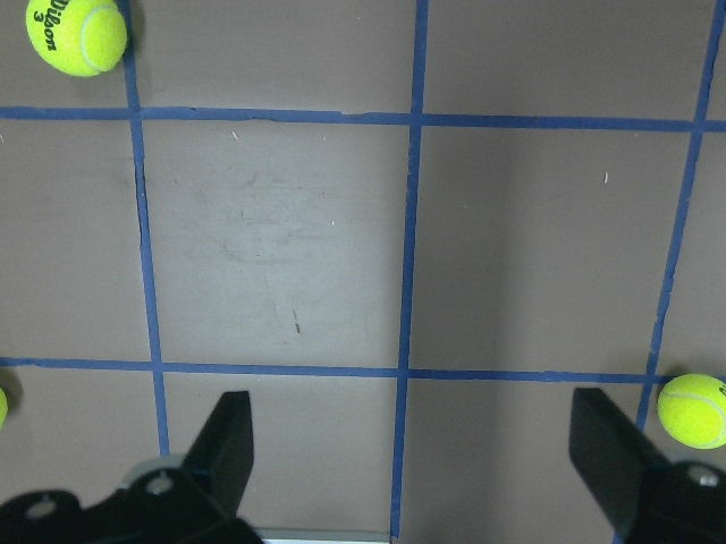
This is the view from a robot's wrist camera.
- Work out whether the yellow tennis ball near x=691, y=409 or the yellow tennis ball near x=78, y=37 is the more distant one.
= yellow tennis ball near x=691, y=409
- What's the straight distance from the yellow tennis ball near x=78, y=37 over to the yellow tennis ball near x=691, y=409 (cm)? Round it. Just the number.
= 57
